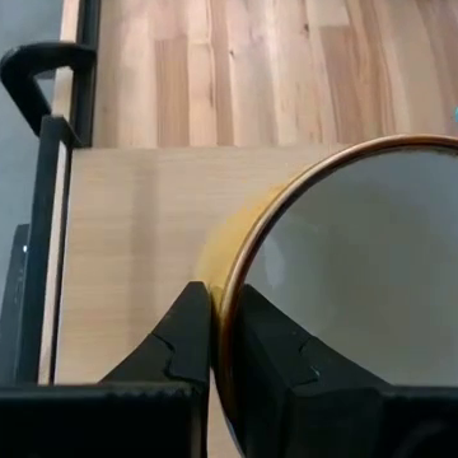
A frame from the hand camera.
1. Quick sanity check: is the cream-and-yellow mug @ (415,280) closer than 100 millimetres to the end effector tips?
Yep.
